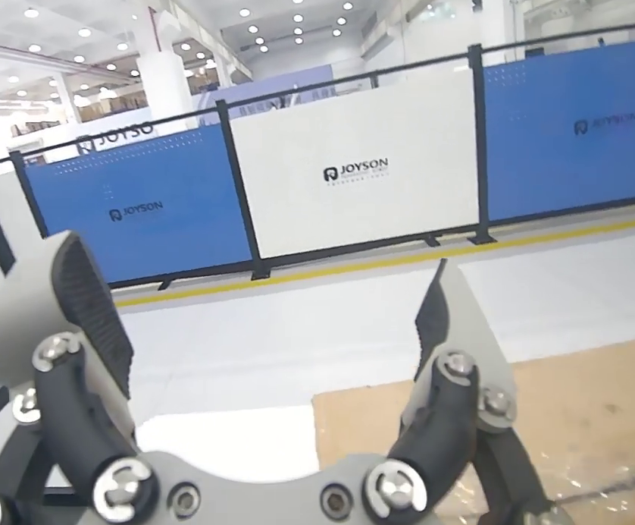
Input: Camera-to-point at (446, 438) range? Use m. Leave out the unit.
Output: 0.08
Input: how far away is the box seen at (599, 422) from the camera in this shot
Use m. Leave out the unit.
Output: 0.25
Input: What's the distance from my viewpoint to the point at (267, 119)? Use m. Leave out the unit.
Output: 2.20
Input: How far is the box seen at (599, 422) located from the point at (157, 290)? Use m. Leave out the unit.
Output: 2.80
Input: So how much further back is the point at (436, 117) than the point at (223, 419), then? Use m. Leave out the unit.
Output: 1.76
